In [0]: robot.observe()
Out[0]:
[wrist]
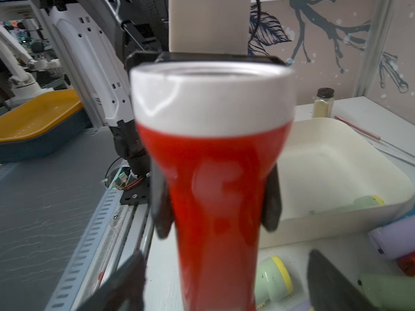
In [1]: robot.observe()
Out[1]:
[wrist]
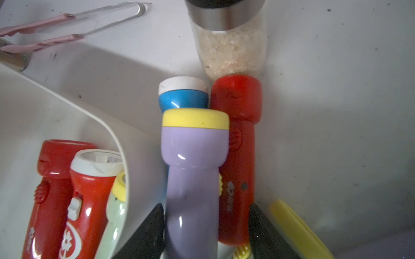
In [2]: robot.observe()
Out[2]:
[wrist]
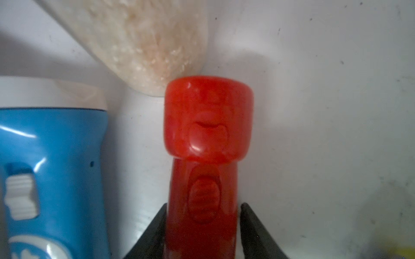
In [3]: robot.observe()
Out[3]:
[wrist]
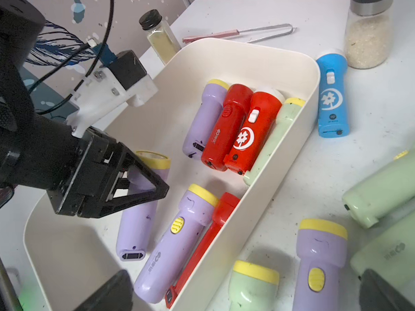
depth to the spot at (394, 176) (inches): 7.6
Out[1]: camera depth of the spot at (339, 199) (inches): 4.8
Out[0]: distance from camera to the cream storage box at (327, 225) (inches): 11.1
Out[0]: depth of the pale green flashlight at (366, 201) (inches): 12.0
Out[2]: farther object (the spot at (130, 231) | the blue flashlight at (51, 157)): spot at (130, 231)
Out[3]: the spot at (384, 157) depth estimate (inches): 9.3
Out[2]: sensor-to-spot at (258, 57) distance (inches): 4.0
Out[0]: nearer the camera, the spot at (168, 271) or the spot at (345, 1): spot at (168, 271)
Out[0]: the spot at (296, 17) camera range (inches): 23.2
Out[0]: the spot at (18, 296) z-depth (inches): 13.6
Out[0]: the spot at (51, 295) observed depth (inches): 13.2
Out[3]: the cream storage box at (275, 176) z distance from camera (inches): 9.5
